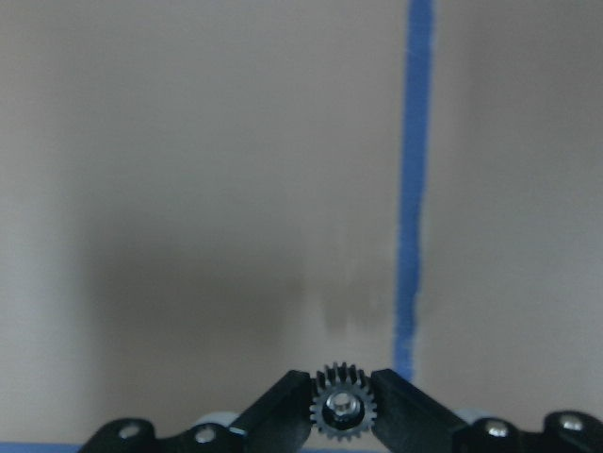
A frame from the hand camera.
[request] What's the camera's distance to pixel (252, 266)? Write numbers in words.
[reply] eighteen centimetres
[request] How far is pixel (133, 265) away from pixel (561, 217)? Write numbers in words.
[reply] seventeen centimetres
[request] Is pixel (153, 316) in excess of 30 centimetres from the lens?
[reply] no
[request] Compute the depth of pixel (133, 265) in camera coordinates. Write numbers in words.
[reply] eighteen centimetres
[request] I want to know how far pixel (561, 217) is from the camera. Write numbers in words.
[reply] seventeen centimetres
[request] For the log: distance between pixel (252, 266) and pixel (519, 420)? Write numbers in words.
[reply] thirteen centimetres
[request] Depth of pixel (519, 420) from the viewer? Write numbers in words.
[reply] nineteen centimetres
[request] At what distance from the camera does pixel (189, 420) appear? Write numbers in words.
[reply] nineteen centimetres
